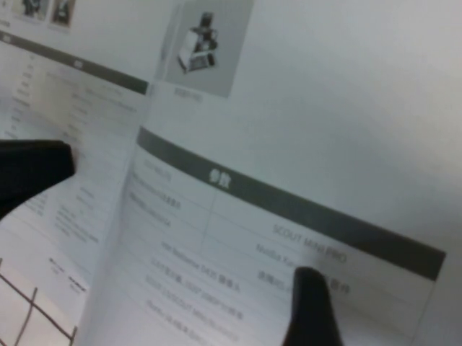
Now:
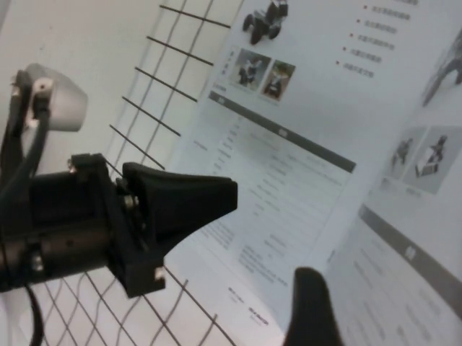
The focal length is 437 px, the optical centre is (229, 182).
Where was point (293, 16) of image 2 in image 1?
out of view
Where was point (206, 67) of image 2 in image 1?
out of view
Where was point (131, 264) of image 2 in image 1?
moved
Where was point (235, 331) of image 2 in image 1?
[58, 306]
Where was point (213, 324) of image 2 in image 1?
[36, 304]
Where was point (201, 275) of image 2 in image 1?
[16, 251]
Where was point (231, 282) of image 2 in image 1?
[47, 251]
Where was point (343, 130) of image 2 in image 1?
[135, 48]
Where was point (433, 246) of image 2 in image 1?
[222, 157]
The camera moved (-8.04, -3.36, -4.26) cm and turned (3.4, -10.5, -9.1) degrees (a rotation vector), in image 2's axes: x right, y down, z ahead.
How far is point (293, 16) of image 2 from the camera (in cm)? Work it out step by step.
In image 1: out of view, so can't triangulate
Estimated depth: about 39.0 cm
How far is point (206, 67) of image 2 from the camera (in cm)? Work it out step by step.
In image 1: out of view, so can't triangulate
Estimated depth: about 45.9 cm
